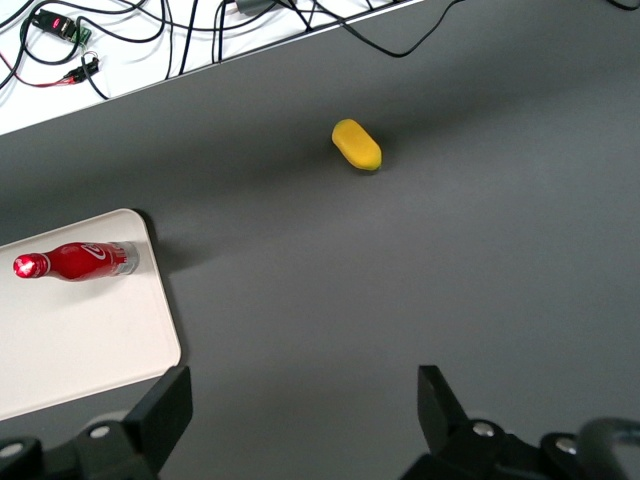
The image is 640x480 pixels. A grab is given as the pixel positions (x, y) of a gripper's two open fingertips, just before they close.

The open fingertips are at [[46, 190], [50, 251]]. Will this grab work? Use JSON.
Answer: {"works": false, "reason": "finger_hits_object"}

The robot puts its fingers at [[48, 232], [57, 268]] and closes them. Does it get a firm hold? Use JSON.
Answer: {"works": false, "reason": "slips"}

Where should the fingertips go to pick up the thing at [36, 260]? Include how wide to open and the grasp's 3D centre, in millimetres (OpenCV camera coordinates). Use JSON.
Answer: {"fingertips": [[51, 243], [53, 285]], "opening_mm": 50, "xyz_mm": [-322, 29, 452]}

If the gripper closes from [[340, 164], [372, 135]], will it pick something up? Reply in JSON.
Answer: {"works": true}

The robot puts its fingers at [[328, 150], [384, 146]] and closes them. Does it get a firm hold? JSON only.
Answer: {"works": true}

